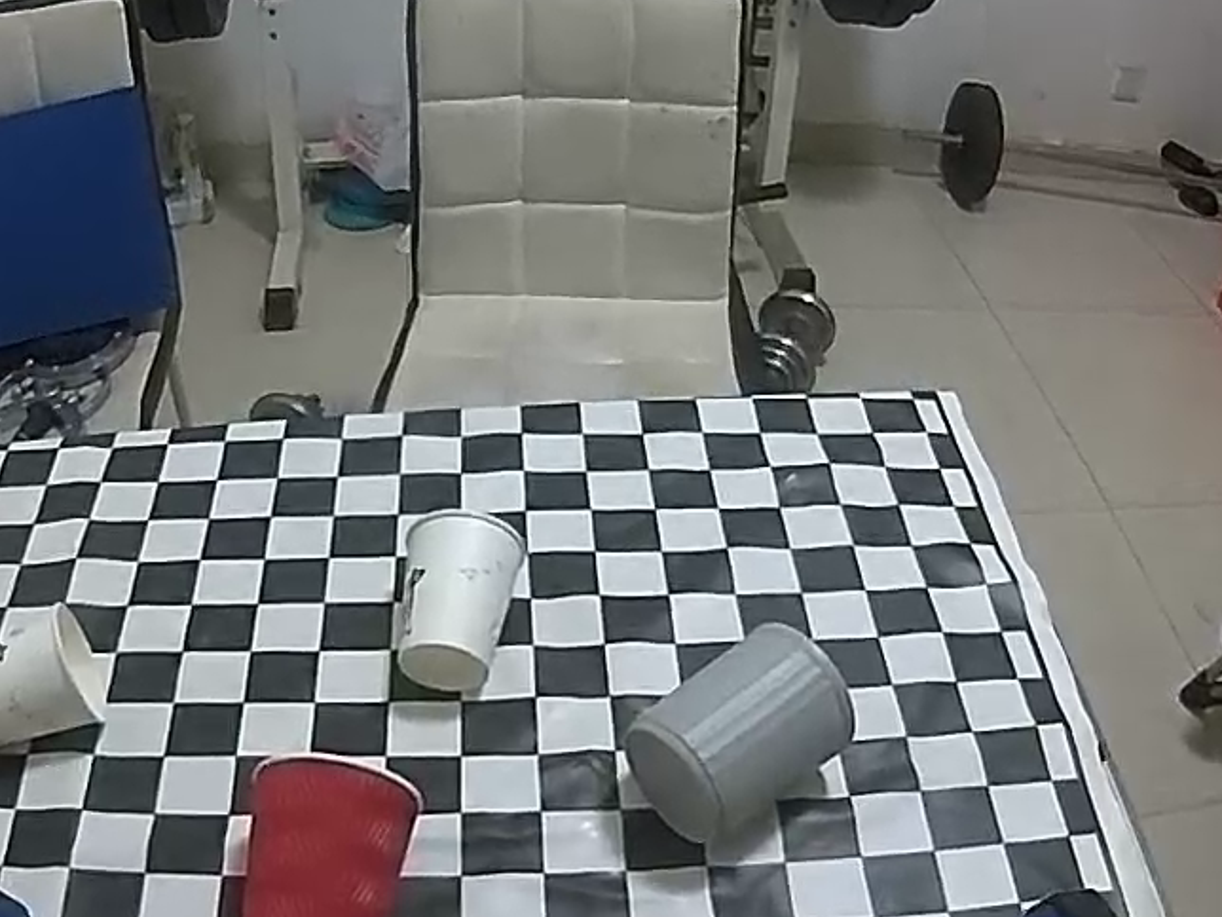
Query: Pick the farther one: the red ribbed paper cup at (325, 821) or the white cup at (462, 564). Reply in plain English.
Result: That's the white cup.
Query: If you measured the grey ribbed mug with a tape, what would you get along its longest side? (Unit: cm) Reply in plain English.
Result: 12.7 centimetres.
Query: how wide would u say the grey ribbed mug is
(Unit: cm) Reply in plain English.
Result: Around 8.1 centimetres across.
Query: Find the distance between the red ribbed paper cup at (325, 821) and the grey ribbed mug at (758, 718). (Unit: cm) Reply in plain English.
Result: 23.3 centimetres or so.
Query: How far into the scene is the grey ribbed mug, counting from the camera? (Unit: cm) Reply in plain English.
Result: Close to 61.6 centimetres.
